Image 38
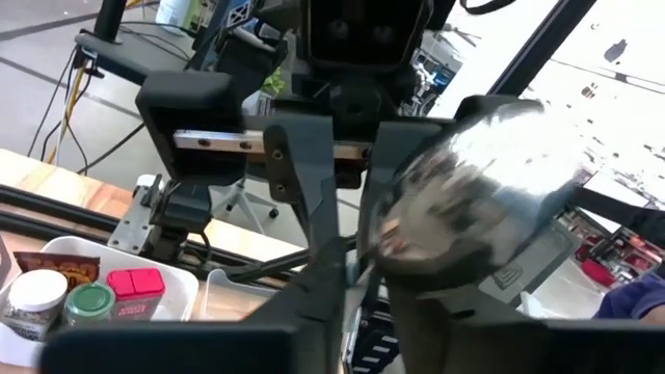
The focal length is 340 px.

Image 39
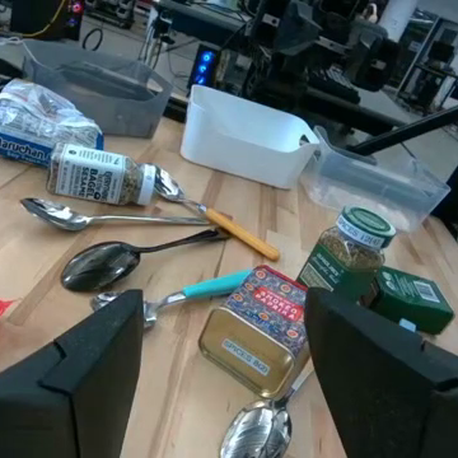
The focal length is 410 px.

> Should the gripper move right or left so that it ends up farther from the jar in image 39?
right
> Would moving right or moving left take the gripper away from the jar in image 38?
right
